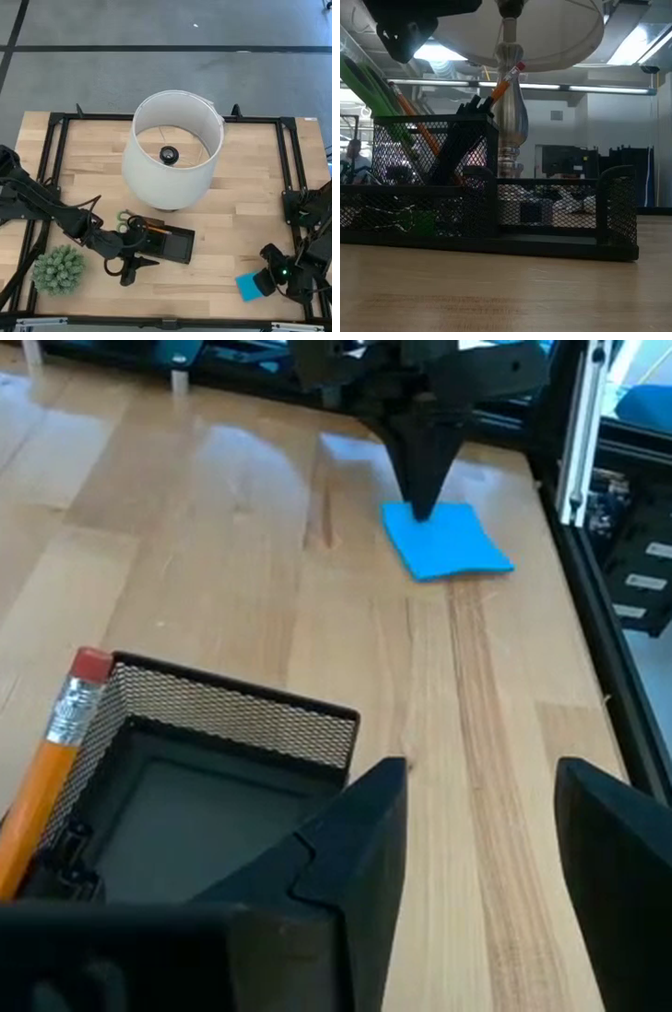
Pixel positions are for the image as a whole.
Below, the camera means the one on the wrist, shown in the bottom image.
Along the approach direction, how far must the gripper still advance to reach the orange pencil at [44, 789]? Give it in cm. -> 1.3 centimetres.
Say whether the arm needs to shift left or right to align with the orange pencil at [44, 789]. -> Left.
